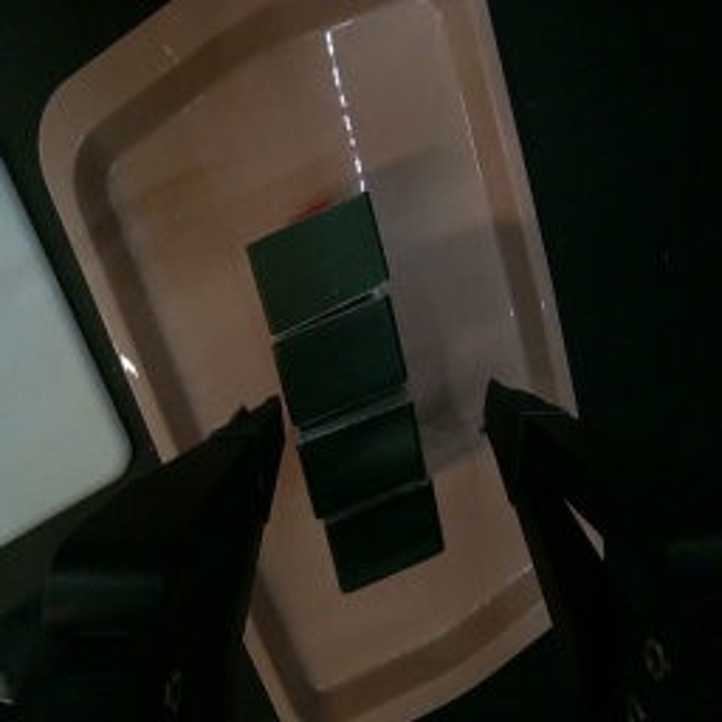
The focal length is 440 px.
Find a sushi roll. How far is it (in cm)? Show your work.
Pixel: (345, 362)
Endpoints: (284, 385), (400, 341)
Span in the image = sqrt((400 - 284)^2 + (385 - 341)^2) = 124 px
Actual span: about 3.5 cm
Distance = focal length * actual span / span in the image = 440 * 3.5 / 124 = 12.4 cm
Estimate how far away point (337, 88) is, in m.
0.16
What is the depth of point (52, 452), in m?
0.16
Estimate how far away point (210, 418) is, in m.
0.17
